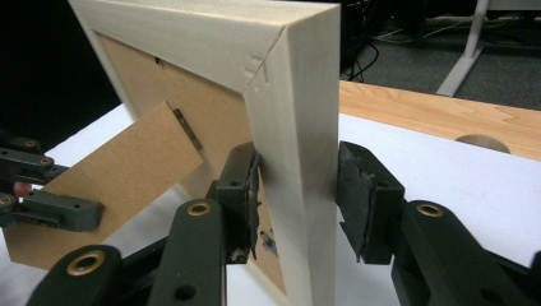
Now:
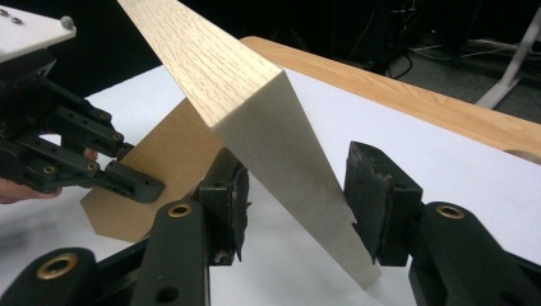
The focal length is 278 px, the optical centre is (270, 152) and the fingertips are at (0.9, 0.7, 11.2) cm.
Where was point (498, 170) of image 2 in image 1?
[451, 161]
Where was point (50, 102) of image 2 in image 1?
out of view
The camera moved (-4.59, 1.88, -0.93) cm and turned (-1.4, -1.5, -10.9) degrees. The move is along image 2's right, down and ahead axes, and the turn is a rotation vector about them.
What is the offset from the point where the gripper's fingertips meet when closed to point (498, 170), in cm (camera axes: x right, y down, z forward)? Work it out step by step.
Match in image 1: (451, 161)
Lens distortion: small
Corrected for the turn = (451, 161) rotated by (1.4, 1.5, 10.9) degrees = (457, 190)
Shift in x = 457 − 498 = -41 px
Pixels from centre = 457 − 270 = 187 px
Depth = (focal length × move right − pixels from centre × move ahead) / shift = (278 × (-4.59) − 187 × (-0.93)) / (-41) = (-1276.02 − (-173.91)) / (-41) = -1102.11 / (-41) = 26.9 cm
Right of the camera ≈ 22.3 cm
Down from the camera ≈ 1.7 cm
Offset = (right, down, depth) − fingertips = (22.3, 1.7, 26.9) − (0.9, 0.7, 11.2) = (21.4, 1.0, 15.7) cm
Between the fingers? no
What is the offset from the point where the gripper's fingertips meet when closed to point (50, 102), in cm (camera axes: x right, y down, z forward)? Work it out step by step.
Match in image 1: out of view, so can't triangulate
Depth by eye ≈ 19.9 cm
Right of the camera ≈ -15.9 cm
Down from the camera ≈ -3.6 cm
Offset = (right, down, depth) − fingertips = (-15.9, -3.6, 19.9) − (0.9, 0.7, 11.2) = (-16.8, -4.3, 8.7) cm
Between the fingers? no
